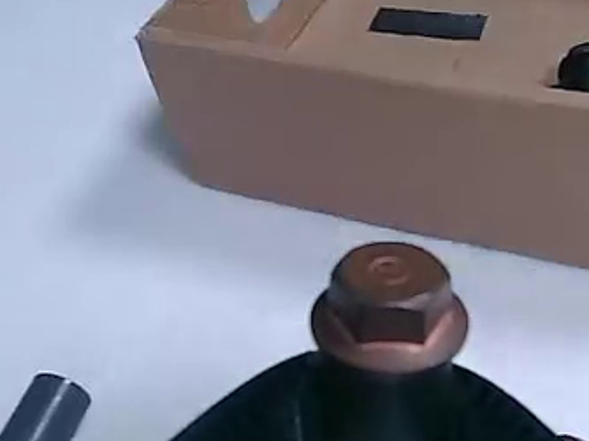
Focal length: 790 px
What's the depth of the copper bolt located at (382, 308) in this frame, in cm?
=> 10.5 cm
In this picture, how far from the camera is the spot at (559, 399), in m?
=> 0.216 m
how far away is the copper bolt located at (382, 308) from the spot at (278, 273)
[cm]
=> 16.5 cm
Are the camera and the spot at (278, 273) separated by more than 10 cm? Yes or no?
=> yes
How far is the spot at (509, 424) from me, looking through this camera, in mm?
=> 113 mm
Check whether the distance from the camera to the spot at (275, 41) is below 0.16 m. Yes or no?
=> no
